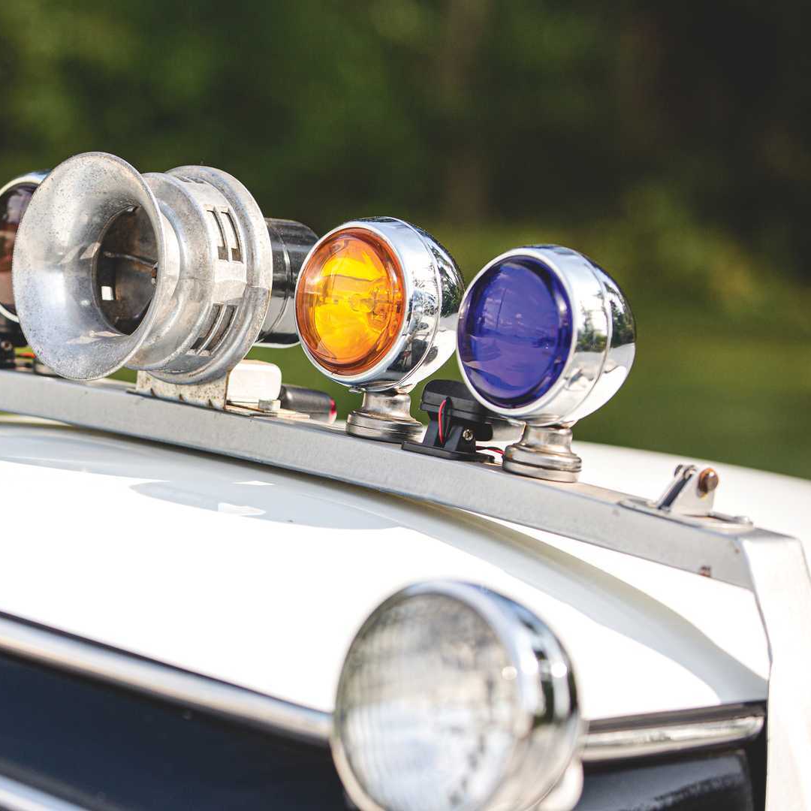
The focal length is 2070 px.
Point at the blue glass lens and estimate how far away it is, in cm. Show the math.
Position in the image: (515, 332)
Edges: (504, 407), (526, 258)
Size in pixels = √((526 - 504)² + (407 - 258)²) = 151 px
Physical size ≈ 10.6 cm
Distance = focal length · physical size / size in pixels = 2070 · 10.6 / 151 = 145.3 cm
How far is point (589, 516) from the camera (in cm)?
140.8
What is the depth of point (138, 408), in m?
1.684
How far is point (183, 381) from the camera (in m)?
1.638
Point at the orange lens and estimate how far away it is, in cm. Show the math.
Position in the image: (351, 302)
Edges: (343, 374), (357, 228)
Size in pixels = √((357 - 343)² + (374 - 228)²) = 147 px
Physical size ≈ 11.0 cm
Distance = focal length · physical size / size in pixels = 2070 · 11.0 / 147 = 154.9 cm
